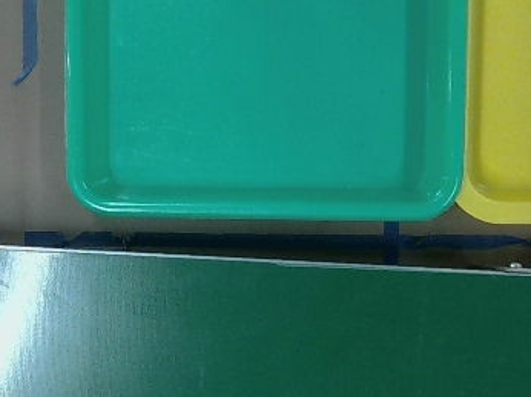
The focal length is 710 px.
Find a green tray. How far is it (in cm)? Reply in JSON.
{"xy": [267, 60], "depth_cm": 46.9}
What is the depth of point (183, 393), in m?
0.420
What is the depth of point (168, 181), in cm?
47.6
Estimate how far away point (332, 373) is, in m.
0.419
